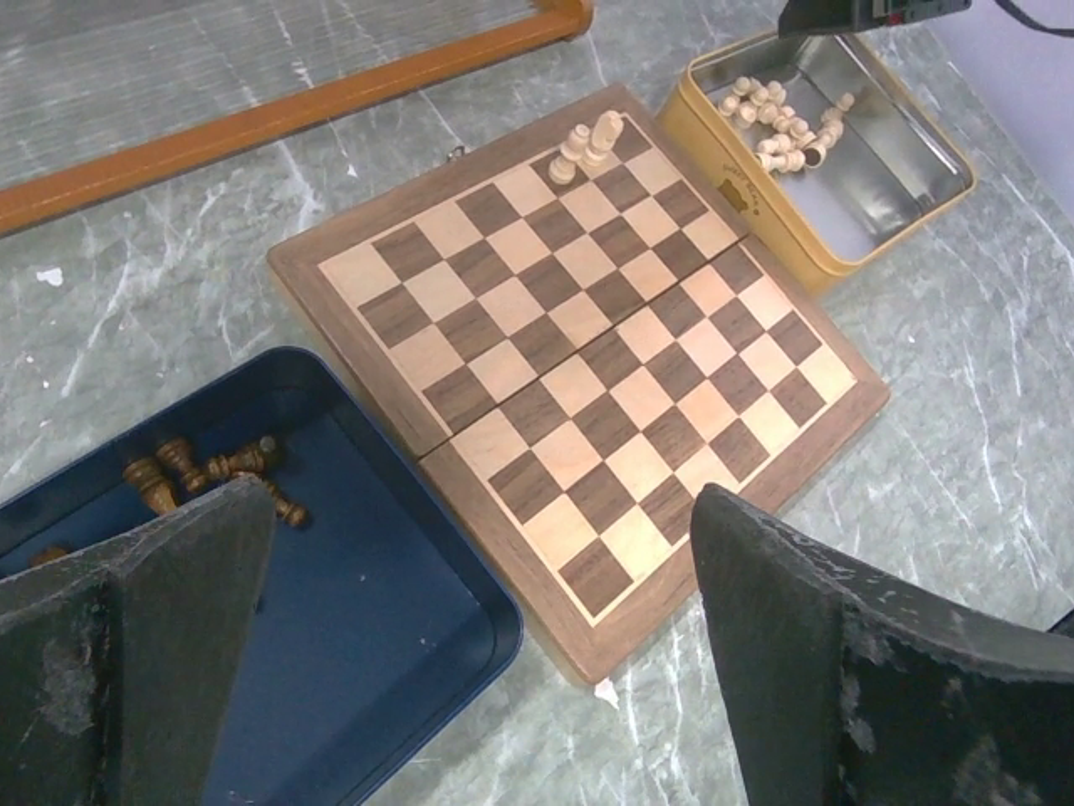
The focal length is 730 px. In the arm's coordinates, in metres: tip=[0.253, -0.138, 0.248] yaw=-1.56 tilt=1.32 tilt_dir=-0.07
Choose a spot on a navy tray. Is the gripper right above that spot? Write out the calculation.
Navy tray: pixel (354, 623)
Going straight down, the gripper lands at: (366, 629)
Gap right in the picture ~ -0.006 m
Gap up in the picture ~ 0.003 m
Picture right, in the arm's axes = (cos(yaw), sin(yaw)) = (cos(-1.56), sin(-1.56)) = (0.011, -1.000)
Picture up, in the arm's axes = (-sin(yaw), cos(yaw)) = (1.000, 0.011)
Move = gap right * picture right + gap up * picture up = -0.006 * (0.011, -1.000) + 0.003 * (1.000, 0.011) = (0.003, 0.006) m
Goal = tip + move = (0.253, -0.138) + (0.003, 0.006) = (0.256, -0.132) m
Length of the move = sqrt(0.003**2 + 0.006**2) = 0.007 m
Lined up (within 0.02 m)? 0.007 < 0.02, so yes
